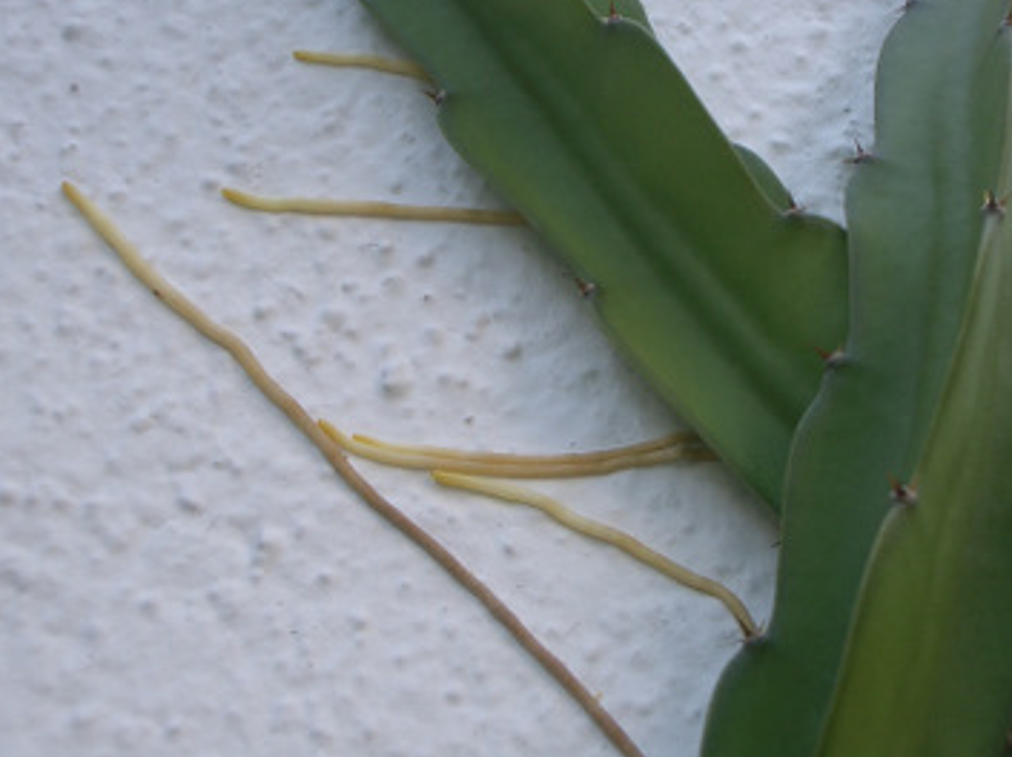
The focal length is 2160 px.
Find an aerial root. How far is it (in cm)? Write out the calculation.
Pixel: (523, 463)
Edges: (322, 428), (715, 457)
Size in pixels = √((715 − 322)² + (457 − 428)²) = 394 px
Real size ≈ 8.5 cm
Distance = focal length × real size ÷ size in pixels = 2160 × 8.5 ÷ 394 = 46.6 cm
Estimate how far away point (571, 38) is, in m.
0.48
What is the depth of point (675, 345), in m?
0.46
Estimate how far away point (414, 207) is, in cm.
49.5
